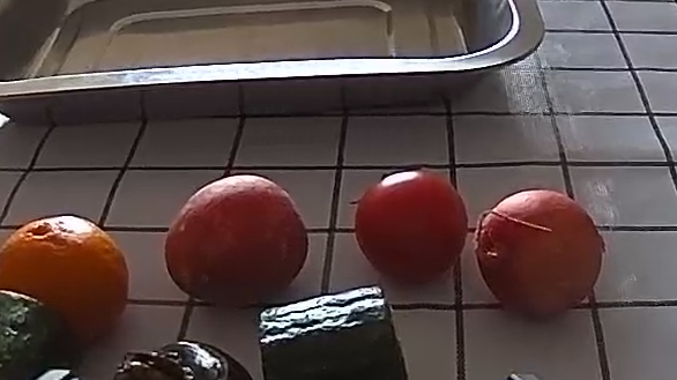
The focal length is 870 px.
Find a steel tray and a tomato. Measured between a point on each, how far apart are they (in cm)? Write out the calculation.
Steel tray: pixel (334, 9), depth ≈ 41.7 cm
Tomato: pixel (410, 217), depth ≈ 24.9 cm
Gap across the image ≈ 9.5 cm
Depth gap = 41.7 - 24.9 = 16.8 cm
Straight-line distance = sqrt(gap across the image^2 + depth gap^2) = sqrt(9.5^2 + 16.8^2) = 19.3 cm
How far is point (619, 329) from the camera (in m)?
0.236
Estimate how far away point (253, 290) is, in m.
0.243
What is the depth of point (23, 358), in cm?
20.7
